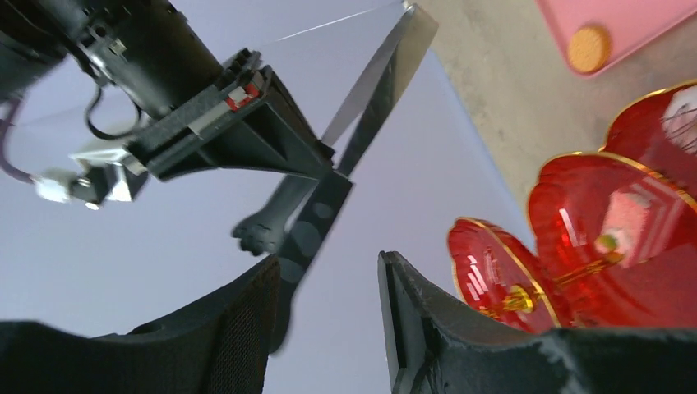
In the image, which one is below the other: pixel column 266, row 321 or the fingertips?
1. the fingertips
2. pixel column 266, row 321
2. pixel column 266, row 321
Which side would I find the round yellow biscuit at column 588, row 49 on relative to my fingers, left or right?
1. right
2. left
1. right
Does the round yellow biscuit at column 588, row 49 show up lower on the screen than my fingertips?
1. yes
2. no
2. no
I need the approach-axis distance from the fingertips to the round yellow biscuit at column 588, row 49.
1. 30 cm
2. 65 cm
1. 30 cm
